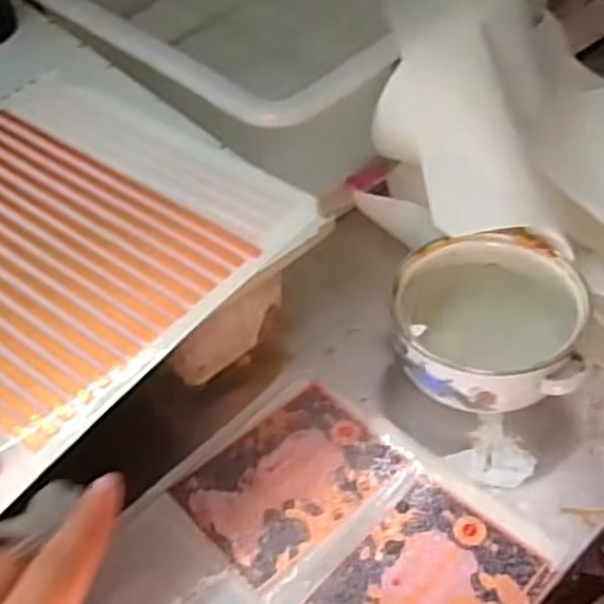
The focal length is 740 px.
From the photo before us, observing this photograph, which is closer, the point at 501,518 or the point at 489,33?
the point at 501,518

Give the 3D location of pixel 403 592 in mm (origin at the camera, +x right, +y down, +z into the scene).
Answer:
(61, 177, 440)

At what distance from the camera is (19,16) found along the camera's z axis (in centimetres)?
64.6

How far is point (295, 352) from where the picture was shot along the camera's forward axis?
58.0 cm

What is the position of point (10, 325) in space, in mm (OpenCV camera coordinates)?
(-170, 14, 432)

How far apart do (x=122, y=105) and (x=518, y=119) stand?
0.994ft

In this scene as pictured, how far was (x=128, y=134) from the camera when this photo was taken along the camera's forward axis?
0.550 m

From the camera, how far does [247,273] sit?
45.1 centimetres

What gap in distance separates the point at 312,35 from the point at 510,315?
0.349 m

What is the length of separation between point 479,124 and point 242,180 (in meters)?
0.188

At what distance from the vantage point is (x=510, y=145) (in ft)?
1.849

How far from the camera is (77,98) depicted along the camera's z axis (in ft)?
1.894

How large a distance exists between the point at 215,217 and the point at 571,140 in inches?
12.10

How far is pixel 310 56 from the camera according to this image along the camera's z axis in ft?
2.314

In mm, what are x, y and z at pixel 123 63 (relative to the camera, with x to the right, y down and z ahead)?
(-141, -188, 600)

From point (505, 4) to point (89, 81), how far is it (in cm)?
34.8

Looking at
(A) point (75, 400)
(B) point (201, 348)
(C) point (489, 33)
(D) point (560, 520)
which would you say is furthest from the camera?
(C) point (489, 33)

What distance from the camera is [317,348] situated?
0.584 meters

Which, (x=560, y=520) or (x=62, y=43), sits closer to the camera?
(x=560, y=520)

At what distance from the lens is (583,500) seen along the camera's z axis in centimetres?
47.6

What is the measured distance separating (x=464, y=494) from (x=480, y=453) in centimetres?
3.4

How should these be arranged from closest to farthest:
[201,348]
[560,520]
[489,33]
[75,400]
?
[75,400]
[560,520]
[201,348]
[489,33]
